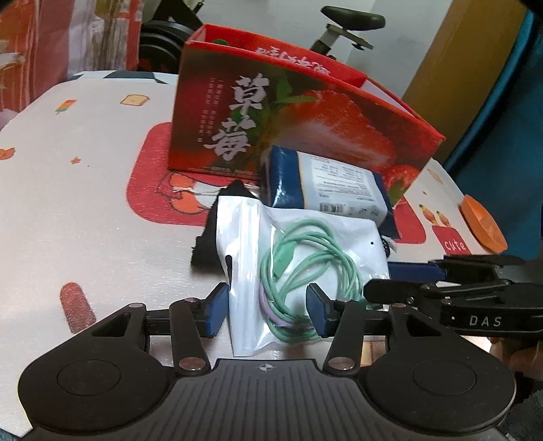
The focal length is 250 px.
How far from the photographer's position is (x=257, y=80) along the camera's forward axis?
17.9cm

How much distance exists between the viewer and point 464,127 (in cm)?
68.3

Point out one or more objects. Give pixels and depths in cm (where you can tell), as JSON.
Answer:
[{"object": "orange dish", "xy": [482, 224], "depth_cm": 38.4}, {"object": "table", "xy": [85, 237], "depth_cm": 15.8}, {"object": "red strawberry box", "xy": [288, 115], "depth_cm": 20.8}, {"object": "cable bag", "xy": [305, 251]}]

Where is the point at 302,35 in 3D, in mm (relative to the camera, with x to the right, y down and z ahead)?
(168, -899, 920)

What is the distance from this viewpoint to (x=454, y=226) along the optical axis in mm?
377

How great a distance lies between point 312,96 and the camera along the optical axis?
0.196m

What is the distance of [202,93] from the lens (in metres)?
0.181

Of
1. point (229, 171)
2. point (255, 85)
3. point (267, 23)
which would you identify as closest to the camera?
point (255, 85)

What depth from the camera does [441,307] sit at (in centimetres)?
11.9

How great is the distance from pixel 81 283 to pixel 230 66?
0.193 m

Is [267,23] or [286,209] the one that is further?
[267,23]

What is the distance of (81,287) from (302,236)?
0.534ft

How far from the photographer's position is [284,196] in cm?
19.8

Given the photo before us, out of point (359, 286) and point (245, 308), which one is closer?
point (245, 308)

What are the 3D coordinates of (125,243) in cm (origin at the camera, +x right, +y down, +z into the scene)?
(-10.6, 1.1, 16.9)

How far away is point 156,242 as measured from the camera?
0.181m

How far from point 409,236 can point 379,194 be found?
0.110 metres

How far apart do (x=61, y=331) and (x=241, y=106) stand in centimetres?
21.7
